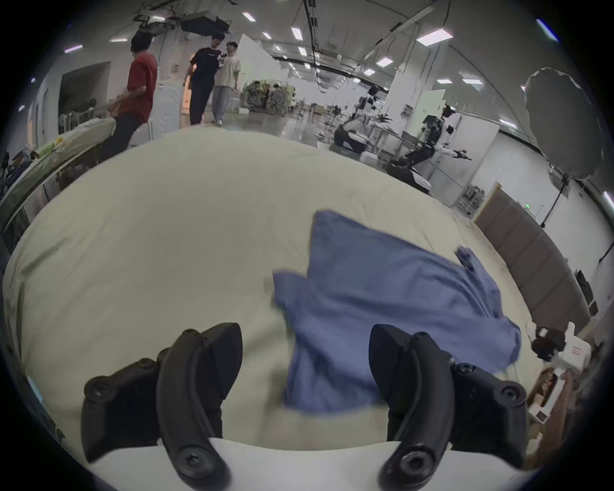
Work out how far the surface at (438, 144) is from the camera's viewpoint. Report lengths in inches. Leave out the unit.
68.9

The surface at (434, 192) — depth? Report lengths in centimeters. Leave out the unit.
270.5

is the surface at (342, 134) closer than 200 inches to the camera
Yep.

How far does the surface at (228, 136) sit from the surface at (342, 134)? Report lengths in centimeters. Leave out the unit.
343.3

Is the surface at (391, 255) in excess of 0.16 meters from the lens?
Yep.

